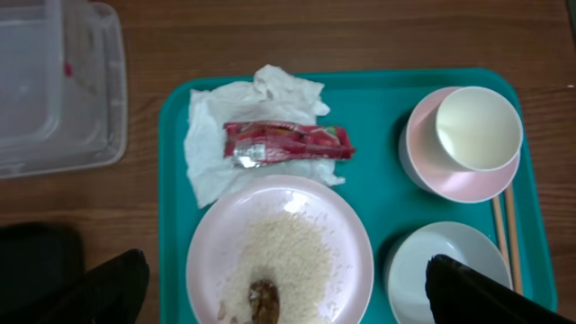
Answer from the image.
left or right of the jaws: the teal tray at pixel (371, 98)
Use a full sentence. For alignment with the teal tray at pixel (371, 98), the direction of travel is right.
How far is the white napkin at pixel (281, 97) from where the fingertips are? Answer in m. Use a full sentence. The white napkin at pixel (281, 97) lies roughly 0.236 m from the fingertips.
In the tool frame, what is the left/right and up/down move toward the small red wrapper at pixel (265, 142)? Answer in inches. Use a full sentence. The sideways and vertical offset from the gripper's axis to the small red wrapper at pixel (265, 142) is 0.9 in to the left and 1.5 in down.
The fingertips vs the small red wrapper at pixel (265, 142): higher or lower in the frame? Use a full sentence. The fingertips are lower in the frame.
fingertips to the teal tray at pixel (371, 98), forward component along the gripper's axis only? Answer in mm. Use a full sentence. To be level with the teal tray at pixel (371, 98), the gripper must still advance 273 mm.
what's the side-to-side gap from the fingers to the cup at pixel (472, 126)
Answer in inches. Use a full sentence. The left/right displacement of the cup at pixel (472, 126) relative to the tool tip is 6.3 in to the right.
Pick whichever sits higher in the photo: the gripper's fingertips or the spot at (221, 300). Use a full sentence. The gripper's fingertips are higher in the photo.
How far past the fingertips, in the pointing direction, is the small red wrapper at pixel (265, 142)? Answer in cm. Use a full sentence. Counting only the direction the gripper points, the small red wrapper at pixel (265, 142) is ahead of the jaw tips by 20.1 cm.
